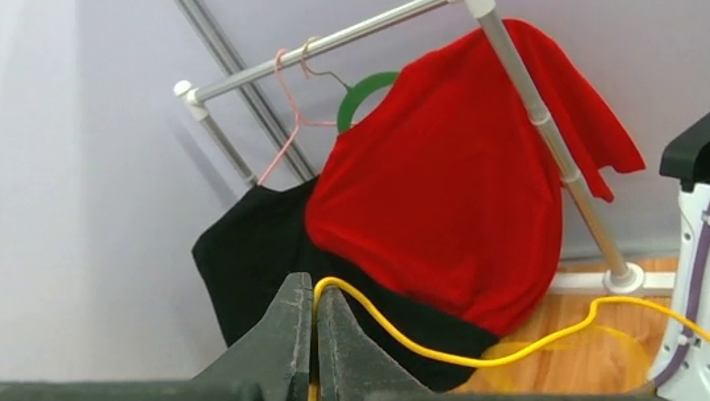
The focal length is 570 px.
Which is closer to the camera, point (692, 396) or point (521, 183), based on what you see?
point (692, 396)

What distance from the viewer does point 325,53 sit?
30.91 inches

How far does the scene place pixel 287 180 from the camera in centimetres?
113.1

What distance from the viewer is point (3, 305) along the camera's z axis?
0.666 meters

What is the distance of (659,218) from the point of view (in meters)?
0.941

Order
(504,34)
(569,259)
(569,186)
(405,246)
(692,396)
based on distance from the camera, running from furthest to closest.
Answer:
(569,259) → (405,246) → (569,186) → (504,34) → (692,396)

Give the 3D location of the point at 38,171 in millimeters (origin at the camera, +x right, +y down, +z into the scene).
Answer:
(-422, -39, 730)

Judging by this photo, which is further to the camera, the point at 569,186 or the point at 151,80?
the point at 151,80

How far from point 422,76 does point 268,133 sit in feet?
1.401

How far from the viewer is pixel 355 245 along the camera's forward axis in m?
0.855

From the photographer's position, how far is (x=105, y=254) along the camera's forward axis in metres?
0.788

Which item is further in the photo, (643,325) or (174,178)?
(174,178)

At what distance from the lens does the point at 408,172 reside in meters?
0.819

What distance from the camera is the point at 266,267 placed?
0.808 metres

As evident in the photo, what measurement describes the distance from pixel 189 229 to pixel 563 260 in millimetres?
634

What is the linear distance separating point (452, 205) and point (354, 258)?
0.169 metres

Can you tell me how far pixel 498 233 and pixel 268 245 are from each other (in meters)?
0.362

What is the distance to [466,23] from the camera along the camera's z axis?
0.726m

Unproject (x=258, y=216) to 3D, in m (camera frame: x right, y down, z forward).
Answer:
(-0.134, 0.022, 0.780)

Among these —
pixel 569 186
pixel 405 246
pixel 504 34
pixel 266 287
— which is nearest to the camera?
pixel 504 34

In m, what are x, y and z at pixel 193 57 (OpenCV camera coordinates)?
(-0.280, -0.248, 0.976)

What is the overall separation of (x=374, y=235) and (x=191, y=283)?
0.306 metres

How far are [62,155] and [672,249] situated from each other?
94.6 cm
